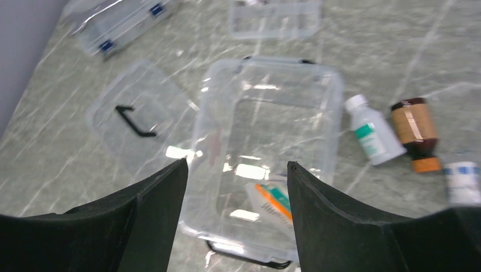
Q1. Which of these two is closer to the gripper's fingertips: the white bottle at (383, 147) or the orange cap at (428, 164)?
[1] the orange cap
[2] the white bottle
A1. [2]

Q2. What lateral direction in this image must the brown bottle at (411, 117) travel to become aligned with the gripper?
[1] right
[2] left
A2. [2]

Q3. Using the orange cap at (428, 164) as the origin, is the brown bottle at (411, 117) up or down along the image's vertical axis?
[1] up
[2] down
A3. [1]

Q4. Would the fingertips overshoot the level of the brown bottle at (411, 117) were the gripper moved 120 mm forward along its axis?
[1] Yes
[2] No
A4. [2]

